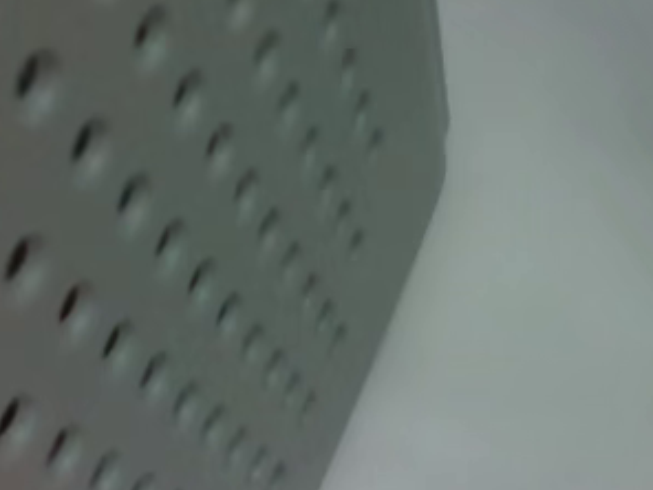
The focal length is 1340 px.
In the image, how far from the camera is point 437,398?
21.5 centimetres

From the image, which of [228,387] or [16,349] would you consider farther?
[228,387]

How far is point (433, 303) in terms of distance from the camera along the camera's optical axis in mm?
221

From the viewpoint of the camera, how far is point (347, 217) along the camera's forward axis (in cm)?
17.5

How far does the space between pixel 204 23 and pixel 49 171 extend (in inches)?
0.90

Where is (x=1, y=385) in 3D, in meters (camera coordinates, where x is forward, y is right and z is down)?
(0.108, -0.025, 0.011)

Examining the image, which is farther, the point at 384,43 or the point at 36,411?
the point at 384,43

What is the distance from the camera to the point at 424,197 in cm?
21.4

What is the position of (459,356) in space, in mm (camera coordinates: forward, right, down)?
(217, 22, 18)

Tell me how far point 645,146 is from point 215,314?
0.107m

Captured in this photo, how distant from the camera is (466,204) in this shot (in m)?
0.226

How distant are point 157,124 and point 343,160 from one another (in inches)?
2.00

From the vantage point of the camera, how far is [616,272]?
0.217 m

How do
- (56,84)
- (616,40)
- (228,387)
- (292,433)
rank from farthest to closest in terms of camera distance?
(616,40) > (292,433) > (228,387) > (56,84)

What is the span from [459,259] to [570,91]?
35 millimetres

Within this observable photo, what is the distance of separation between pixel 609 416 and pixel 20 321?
0.125 meters

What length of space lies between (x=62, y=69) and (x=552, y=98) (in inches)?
5.61

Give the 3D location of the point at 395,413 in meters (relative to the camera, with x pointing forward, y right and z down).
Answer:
(0.216, 0.011, 0.027)

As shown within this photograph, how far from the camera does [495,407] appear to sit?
0.699 ft

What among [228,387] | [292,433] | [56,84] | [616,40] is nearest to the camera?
[56,84]

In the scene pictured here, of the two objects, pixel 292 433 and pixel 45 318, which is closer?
pixel 45 318

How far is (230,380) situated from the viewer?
0.153 metres

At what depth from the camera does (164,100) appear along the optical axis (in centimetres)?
11.6
